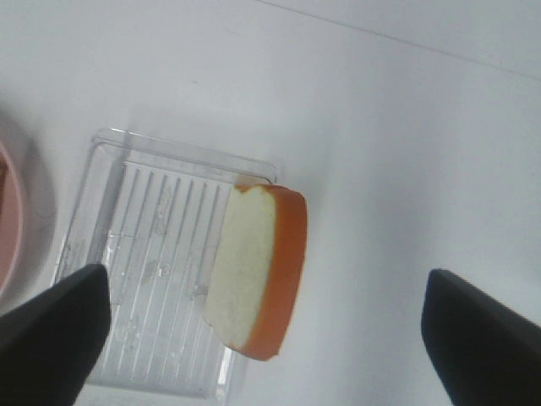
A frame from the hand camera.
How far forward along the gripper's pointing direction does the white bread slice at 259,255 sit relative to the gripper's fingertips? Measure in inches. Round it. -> 4
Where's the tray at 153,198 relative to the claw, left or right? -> left
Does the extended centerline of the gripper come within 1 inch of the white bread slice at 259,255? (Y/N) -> N
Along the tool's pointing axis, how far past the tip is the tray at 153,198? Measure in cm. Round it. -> 22
